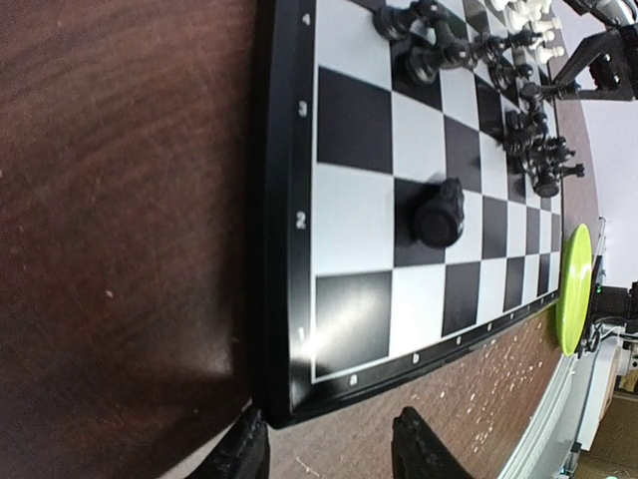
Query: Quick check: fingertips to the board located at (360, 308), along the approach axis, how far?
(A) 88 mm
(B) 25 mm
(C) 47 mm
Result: (B) 25 mm
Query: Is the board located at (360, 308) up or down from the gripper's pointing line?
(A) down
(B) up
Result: (B) up
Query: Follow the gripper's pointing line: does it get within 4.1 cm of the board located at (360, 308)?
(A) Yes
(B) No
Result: (A) Yes
